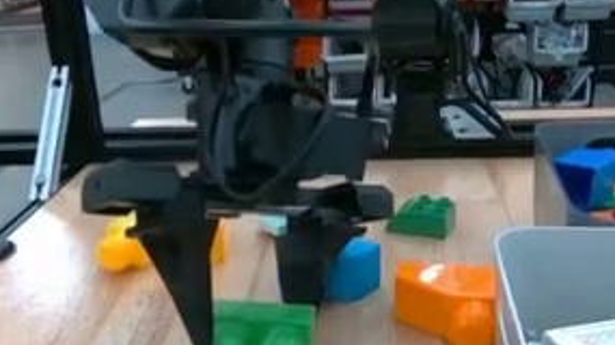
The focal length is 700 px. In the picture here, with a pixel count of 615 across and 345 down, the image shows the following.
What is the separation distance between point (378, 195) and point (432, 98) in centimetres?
33.8

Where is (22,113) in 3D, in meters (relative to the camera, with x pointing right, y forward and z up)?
(-1.214, 2.935, 0.252)

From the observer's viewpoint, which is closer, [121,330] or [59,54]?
[121,330]

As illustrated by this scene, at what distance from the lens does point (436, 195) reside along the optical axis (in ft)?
2.12

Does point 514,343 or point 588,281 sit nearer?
point 514,343

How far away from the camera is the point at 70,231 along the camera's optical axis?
0.59 metres

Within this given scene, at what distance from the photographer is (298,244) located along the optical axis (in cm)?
41.8

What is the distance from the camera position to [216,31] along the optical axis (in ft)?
1.09

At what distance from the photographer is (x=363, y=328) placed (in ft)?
1.42

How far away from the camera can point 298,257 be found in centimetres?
41.4

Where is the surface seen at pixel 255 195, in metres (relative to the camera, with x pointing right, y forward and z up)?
(-0.028, 0.373, -0.013)

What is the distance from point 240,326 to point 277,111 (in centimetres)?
11.9

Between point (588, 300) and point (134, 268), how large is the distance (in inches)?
12.37

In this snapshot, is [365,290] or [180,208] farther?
[365,290]

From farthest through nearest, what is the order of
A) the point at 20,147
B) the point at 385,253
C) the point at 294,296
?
the point at 20,147 > the point at 385,253 > the point at 294,296

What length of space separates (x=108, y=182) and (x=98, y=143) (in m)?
0.47

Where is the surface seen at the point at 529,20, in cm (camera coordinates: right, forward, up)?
(67.4, 228.3, 45.8)

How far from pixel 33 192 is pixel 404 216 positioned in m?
0.36

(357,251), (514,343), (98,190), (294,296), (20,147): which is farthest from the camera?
(20,147)

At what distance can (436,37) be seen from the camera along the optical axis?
69.0 cm

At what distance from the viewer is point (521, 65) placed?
2.37 metres

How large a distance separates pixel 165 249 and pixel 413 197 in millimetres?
327

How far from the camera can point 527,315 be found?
36.3cm
